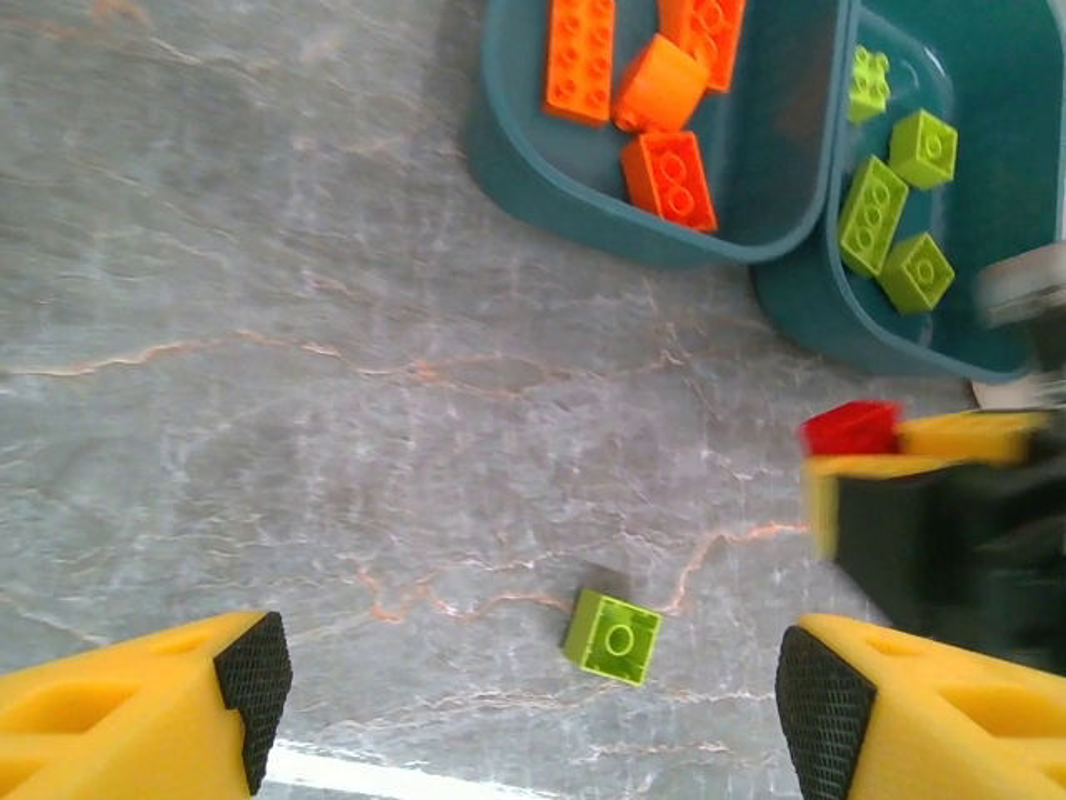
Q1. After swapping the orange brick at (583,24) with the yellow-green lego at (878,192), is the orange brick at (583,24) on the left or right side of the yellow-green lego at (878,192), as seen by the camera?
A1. Right

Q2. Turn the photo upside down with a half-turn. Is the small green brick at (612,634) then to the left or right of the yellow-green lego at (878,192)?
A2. Right

